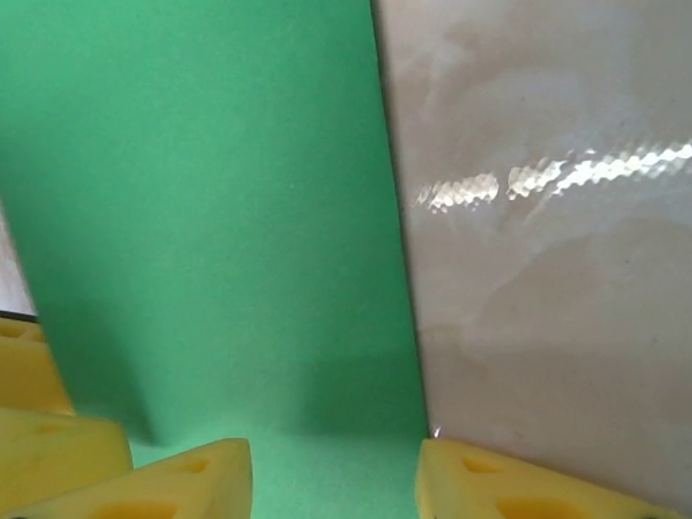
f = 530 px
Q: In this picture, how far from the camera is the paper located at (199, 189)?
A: around 0.104 meters
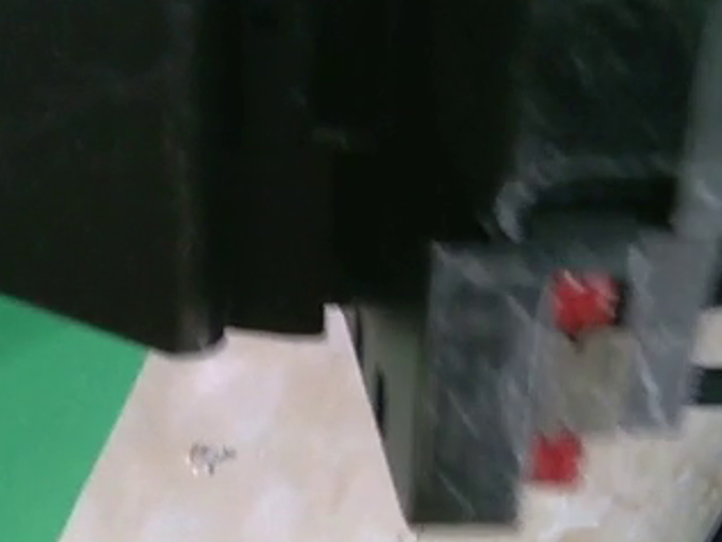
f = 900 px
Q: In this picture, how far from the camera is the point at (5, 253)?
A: around 0.073 meters
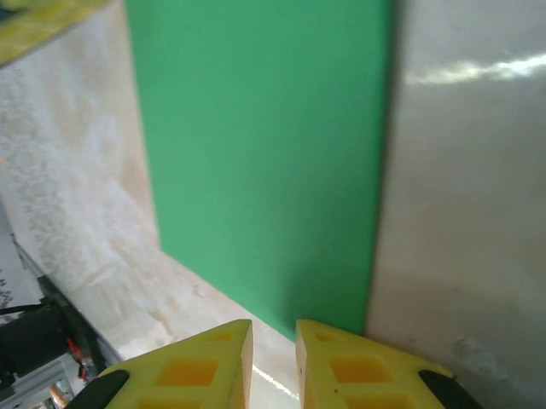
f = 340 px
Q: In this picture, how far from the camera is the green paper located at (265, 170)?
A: around 0.085 meters
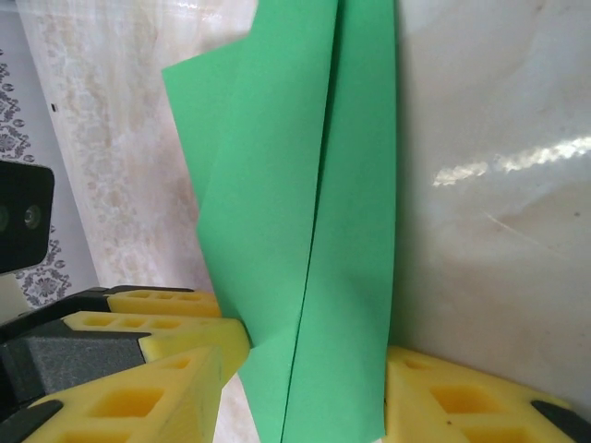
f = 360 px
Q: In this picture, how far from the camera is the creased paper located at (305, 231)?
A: around 0.097 meters
